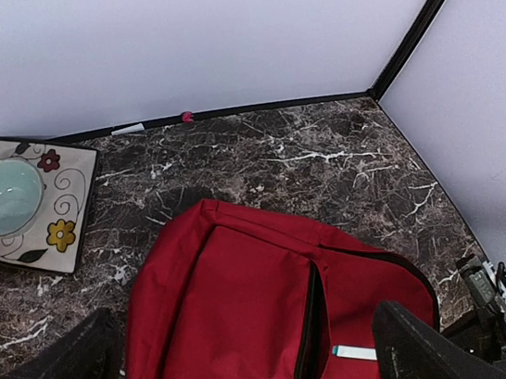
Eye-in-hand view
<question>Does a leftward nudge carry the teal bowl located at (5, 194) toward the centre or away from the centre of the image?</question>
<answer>away from the centre</answer>
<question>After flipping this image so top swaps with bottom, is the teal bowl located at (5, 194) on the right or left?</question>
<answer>left</answer>
